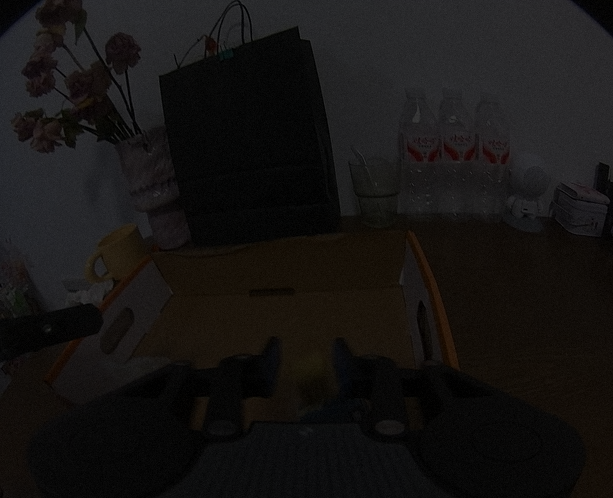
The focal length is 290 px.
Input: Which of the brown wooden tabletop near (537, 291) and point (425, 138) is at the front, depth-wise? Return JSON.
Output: {"answer": "brown wooden tabletop near (537, 291)"}
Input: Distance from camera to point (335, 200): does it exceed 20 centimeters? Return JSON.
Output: {"answer": true}
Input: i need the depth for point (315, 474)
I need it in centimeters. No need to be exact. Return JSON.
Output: {"answer_cm": 4}
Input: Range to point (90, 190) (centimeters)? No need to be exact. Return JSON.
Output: {"answer_cm": 66}
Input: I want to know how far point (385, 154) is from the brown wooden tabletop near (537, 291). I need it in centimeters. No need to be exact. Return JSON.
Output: {"answer_cm": 33}
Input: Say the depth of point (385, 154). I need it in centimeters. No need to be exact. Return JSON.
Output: {"answer_cm": 47}
